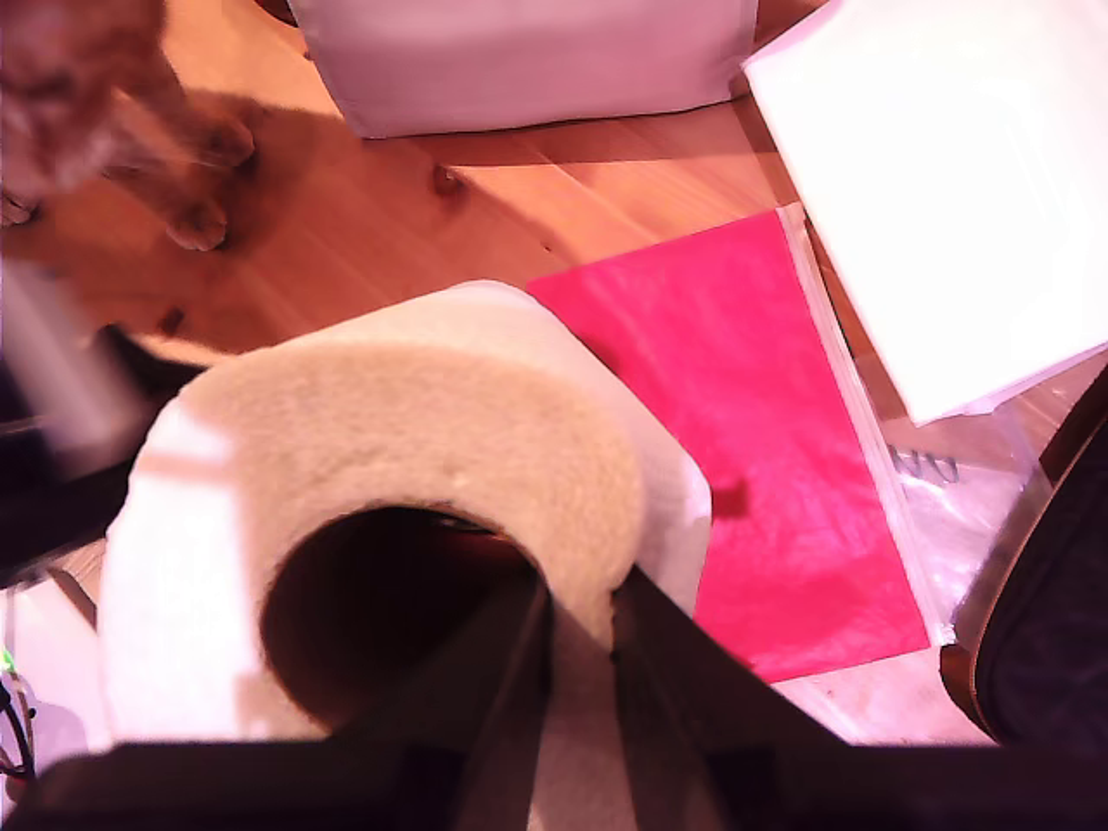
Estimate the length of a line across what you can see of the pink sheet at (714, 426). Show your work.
Physical size ≈ 25.6 cm
Endpoints: (652, 249), (803, 674)
Apparent size = √((803 - 652)² + (674 - 249)²) = 451 px
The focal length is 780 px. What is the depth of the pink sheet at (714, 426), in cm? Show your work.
Depth = focal length · physical size / apparent size = 780 · 25.6 / 451 = 44.3 cm
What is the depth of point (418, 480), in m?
0.110
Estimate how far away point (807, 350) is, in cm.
44.5
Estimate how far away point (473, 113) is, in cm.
49.8
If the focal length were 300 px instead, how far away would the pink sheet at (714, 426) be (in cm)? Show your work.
Depth = focal length · physical size / apparent size = 300 · 25.6 / 451 = 17.0 cm
